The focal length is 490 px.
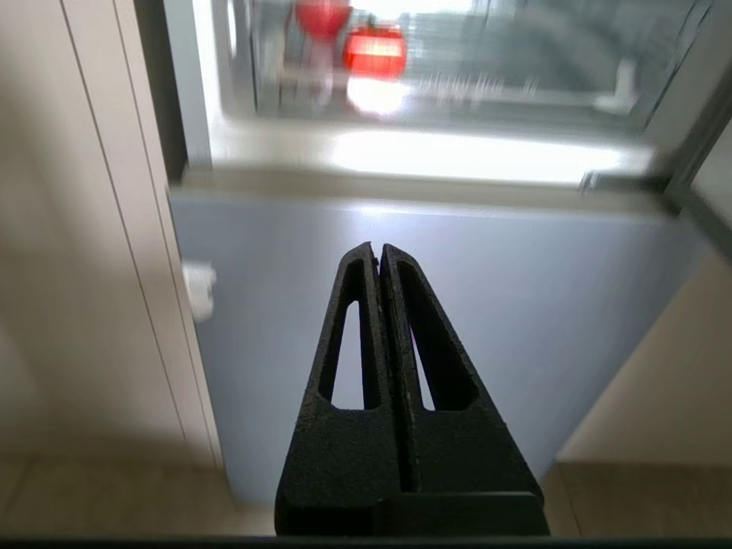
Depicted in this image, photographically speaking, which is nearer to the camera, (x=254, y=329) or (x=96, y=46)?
(x=96, y=46)

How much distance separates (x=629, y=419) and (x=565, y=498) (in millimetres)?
236

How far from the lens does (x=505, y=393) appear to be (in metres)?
0.76

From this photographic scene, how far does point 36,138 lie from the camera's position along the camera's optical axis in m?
0.55

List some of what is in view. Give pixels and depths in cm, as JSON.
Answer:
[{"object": "fruit", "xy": [374, 51], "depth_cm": 57.5}]

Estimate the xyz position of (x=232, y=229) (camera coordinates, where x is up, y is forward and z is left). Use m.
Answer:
(0.051, 0.543, 0.149)

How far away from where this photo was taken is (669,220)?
56.2cm

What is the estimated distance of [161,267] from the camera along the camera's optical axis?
0.69 meters

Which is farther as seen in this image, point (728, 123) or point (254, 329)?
point (254, 329)

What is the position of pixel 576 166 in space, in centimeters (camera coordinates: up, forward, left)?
(12.4, 58.1, -23.9)

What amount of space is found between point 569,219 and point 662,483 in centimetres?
89.3

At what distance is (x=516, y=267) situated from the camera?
0.60 meters

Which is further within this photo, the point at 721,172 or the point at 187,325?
the point at 187,325

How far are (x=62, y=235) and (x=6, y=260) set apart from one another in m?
0.11

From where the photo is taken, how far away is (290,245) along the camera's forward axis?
0.56 metres

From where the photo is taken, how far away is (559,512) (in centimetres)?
106.6

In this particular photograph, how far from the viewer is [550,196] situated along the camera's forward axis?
0.56 m

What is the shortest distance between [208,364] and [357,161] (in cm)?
36.4
